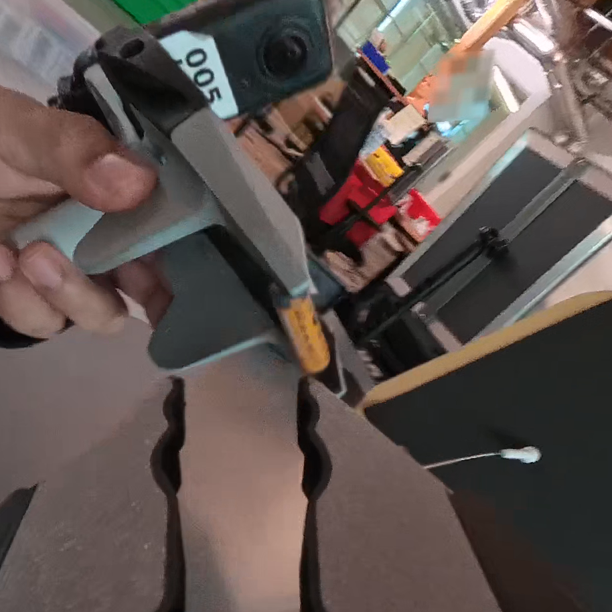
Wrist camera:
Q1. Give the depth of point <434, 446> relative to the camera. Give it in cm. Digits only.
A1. 36.2

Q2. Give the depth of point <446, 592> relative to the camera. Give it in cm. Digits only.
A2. 7.1

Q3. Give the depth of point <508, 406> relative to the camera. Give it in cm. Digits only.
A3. 37.4

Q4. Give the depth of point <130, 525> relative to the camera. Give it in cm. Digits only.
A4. 7.8

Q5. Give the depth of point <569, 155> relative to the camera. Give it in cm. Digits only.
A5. 89.6

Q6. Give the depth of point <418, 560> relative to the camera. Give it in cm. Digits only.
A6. 7.6

